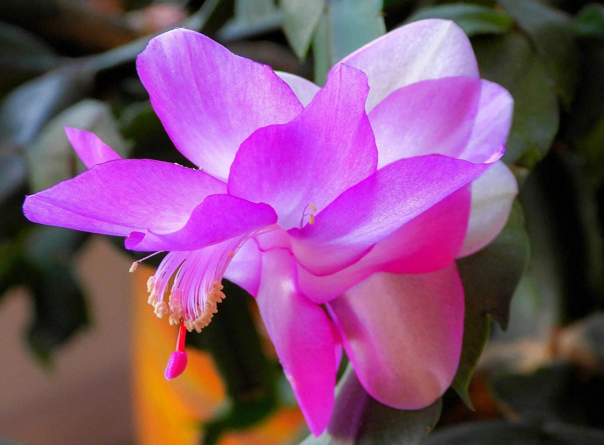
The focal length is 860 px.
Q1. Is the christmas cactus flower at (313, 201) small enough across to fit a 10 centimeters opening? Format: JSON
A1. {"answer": true}

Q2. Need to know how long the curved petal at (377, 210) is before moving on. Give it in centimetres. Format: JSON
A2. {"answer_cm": 2.6}

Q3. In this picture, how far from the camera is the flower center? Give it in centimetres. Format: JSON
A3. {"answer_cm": 10.9}

